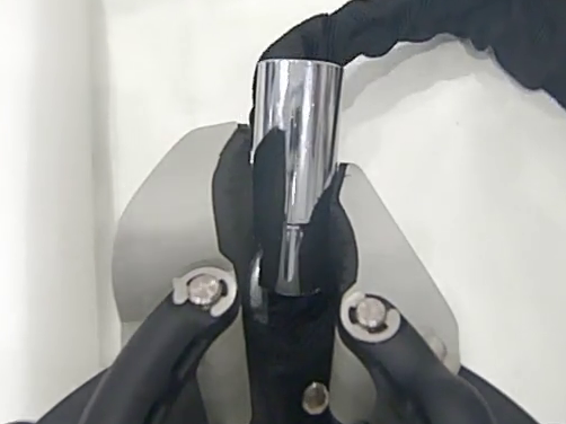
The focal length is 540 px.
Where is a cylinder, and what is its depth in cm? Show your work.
Position in the image: (295, 93)
Endpoints: (284, 293), (299, 59)
Span in the image = sqrt((299 - 284)^2 + (293 - 59)^2) = 234 px
True span ≈ 5.1 cm
Distance = focal length * true span / span in the image = 540 * 5.1 / 234 = 11.8 cm
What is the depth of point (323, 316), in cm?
11.0
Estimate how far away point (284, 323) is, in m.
0.110
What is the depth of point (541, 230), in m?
0.172
